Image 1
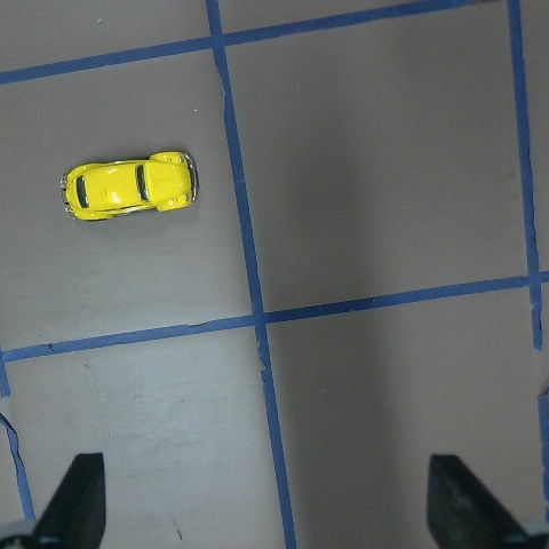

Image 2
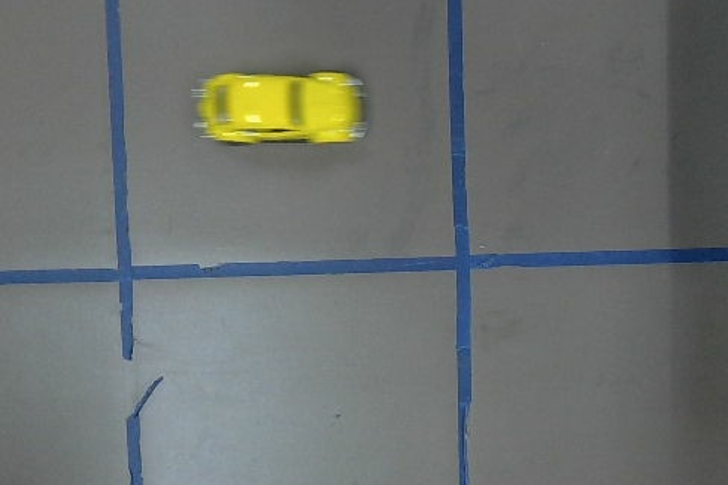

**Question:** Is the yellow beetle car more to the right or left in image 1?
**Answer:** Left.

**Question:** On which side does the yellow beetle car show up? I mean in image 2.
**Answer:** Left.

